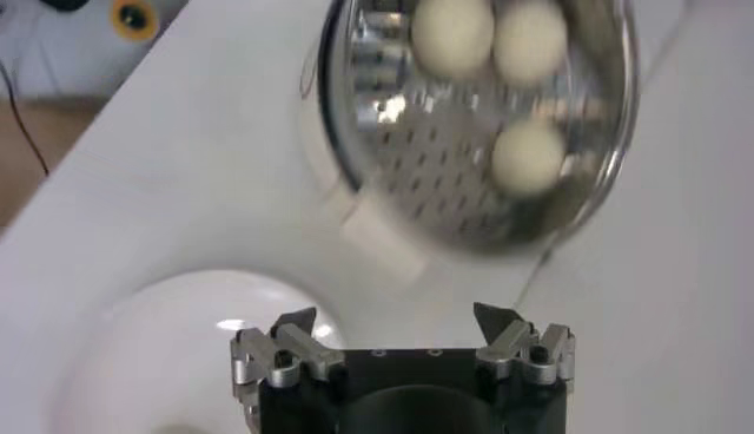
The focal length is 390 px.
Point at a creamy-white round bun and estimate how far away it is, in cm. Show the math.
Pixel: (454, 22)
Edges: (412, 39), (491, 39)
Span in the image = 491 − 412 = 79 px
True span ≈ 7.1 cm
Distance from the camera = focal length × true span ÷ span in the image = 390 × 7.1 ÷ 79 = 35.1 cm
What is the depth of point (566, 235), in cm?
35.0
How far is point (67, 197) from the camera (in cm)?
38.3
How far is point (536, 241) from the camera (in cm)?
34.5
